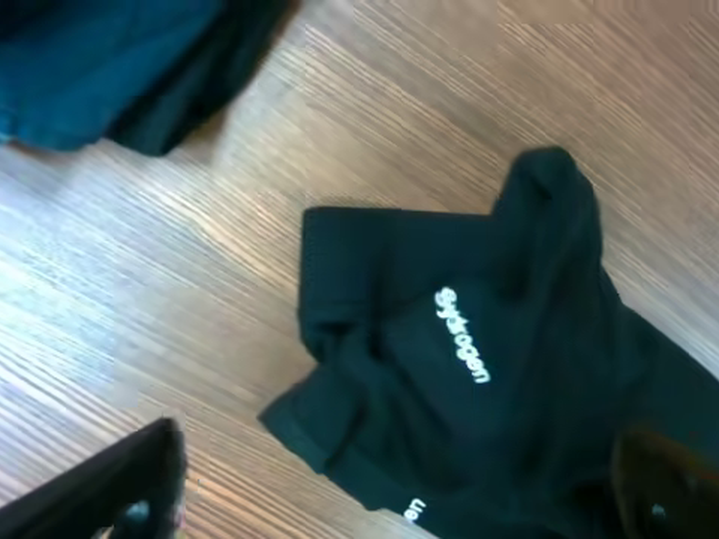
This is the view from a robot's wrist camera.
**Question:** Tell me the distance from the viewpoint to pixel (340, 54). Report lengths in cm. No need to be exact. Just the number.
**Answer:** 27

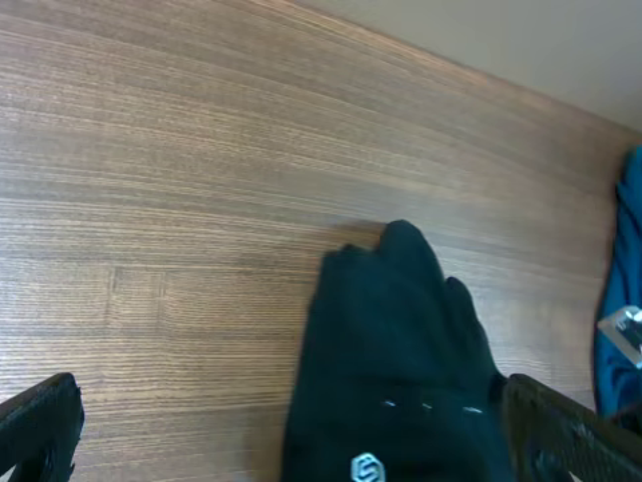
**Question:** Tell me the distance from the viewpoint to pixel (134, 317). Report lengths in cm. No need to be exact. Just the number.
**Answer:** 31

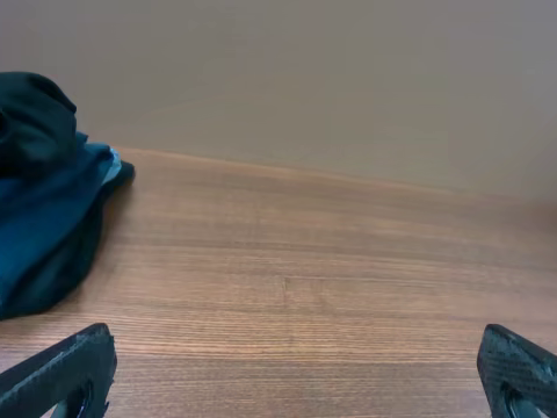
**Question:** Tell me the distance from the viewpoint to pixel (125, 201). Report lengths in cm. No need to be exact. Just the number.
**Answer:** 47

